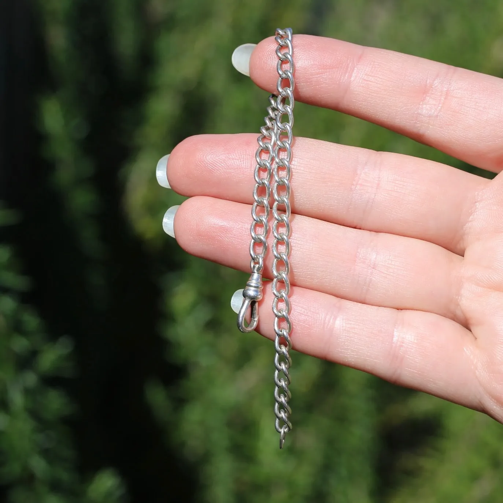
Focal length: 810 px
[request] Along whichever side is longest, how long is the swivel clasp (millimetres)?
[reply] 15mm
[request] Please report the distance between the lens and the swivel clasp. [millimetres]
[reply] 206mm
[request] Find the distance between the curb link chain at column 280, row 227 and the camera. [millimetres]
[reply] 213mm
